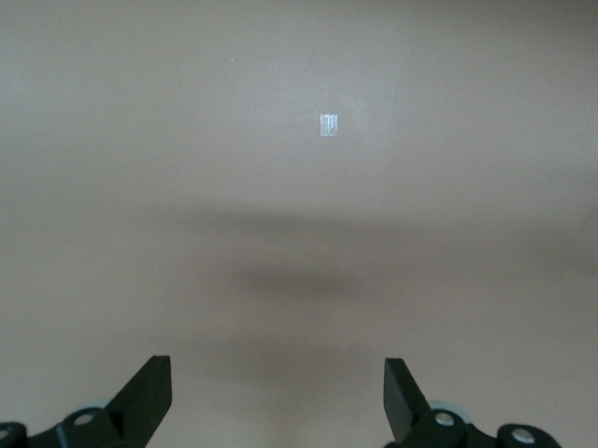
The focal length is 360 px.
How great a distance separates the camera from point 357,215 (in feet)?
1.803

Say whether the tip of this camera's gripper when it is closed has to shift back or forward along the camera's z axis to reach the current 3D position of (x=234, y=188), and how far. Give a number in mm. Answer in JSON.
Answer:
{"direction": "forward", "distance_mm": 380}

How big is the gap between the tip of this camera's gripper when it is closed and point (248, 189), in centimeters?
40.4

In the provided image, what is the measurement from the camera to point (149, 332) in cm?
60.5

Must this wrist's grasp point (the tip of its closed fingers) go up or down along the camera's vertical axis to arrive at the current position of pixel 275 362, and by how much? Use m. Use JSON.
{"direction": "down", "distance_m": 0.166}

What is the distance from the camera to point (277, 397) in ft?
2.058

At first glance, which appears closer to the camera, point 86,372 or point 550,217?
point 550,217

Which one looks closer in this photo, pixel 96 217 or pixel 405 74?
pixel 405 74

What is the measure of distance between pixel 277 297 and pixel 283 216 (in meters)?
0.134

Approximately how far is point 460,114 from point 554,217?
8.56 inches

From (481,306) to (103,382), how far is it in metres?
0.657

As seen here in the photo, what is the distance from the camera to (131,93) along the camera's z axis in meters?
0.515

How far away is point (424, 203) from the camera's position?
0.543 m

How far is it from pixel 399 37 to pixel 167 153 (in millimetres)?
366

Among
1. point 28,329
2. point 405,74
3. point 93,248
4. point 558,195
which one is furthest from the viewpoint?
point 28,329

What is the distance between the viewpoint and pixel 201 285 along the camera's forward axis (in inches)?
22.92

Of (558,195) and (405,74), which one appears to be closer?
(405,74)

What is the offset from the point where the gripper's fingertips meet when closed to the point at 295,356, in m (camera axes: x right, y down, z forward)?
(0.000, 0.153, 0.444)

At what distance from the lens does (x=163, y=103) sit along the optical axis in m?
0.517

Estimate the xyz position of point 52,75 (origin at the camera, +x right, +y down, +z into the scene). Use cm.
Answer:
(-35.5, -21.8, 51.1)

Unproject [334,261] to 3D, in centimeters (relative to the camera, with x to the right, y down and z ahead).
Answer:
(5.0, 5.3, 56.8)

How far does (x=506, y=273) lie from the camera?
0.566 m

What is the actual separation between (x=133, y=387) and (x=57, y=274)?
57.3cm

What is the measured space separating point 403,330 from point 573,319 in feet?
0.903

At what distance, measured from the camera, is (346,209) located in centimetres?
54.8

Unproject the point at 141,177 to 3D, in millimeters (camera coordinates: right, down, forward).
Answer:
(-242, -76, 544)

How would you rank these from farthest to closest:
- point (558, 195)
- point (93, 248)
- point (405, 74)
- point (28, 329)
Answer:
1. point (28, 329)
2. point (93, 248)
3. point (558, 195)
4. point (405, 74)
